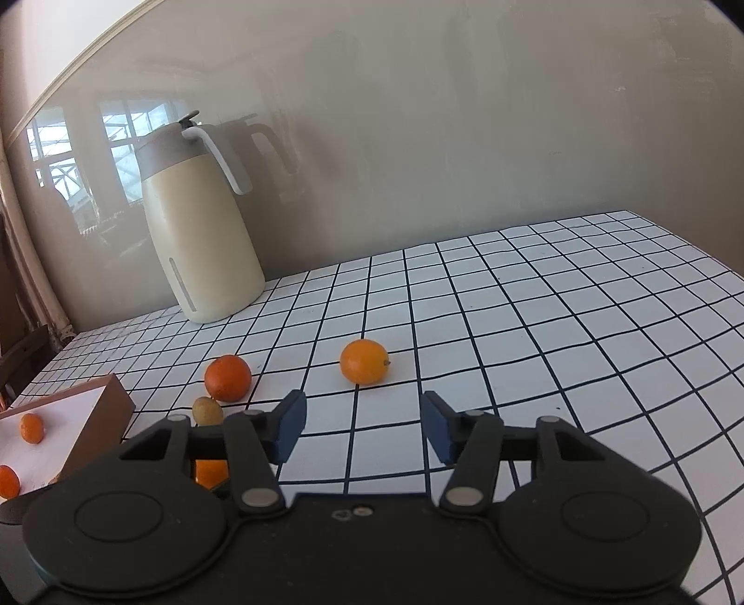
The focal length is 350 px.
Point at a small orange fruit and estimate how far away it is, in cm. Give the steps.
Location: (365, 360)
Endpoints: (341, 354), (387, 369)
Size in the image = √((387 − 341)² + (369 − 354)²) = 48 px
Physical size ≈ 3.5 cm
Depth = focal length × physical size / size in the image = 350 × 3.5 / 48 = 25.5 cm
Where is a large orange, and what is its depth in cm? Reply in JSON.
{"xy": [228, 377], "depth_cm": 26.7}
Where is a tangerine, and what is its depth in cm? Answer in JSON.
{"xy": [210, 473], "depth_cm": 16.9}
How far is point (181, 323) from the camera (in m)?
0.477
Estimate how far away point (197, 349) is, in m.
0.389
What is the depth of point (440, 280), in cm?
37.4
